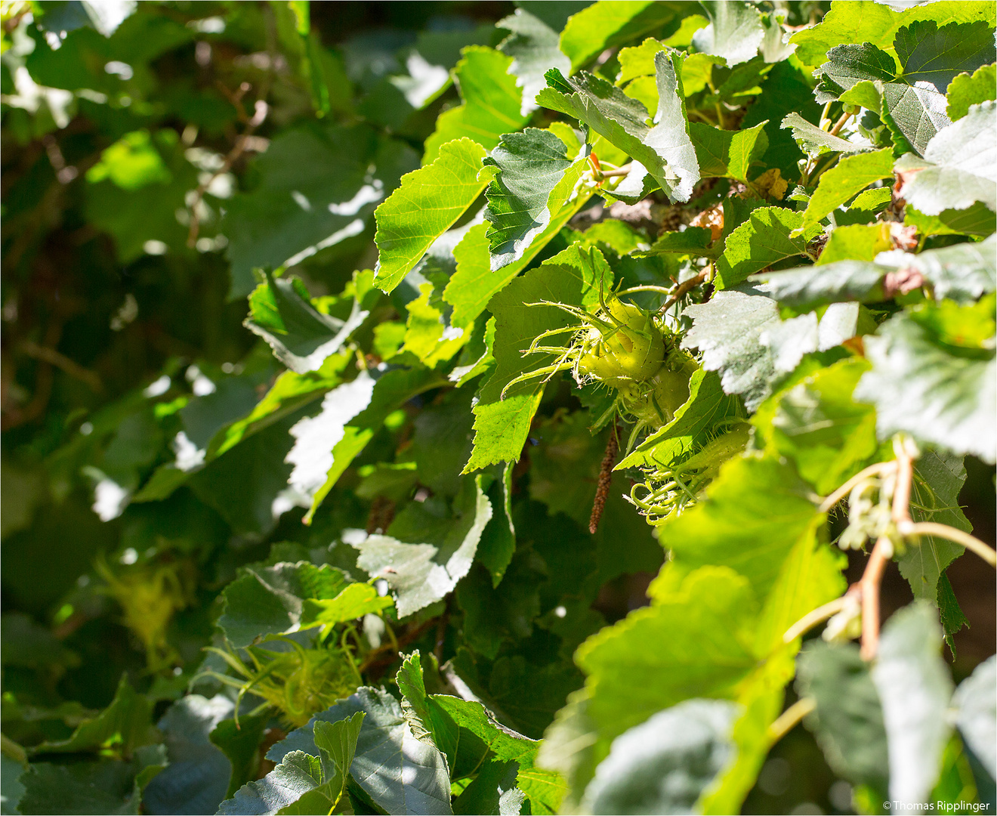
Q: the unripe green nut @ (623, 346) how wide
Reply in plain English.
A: Maybe 0.9 inches.
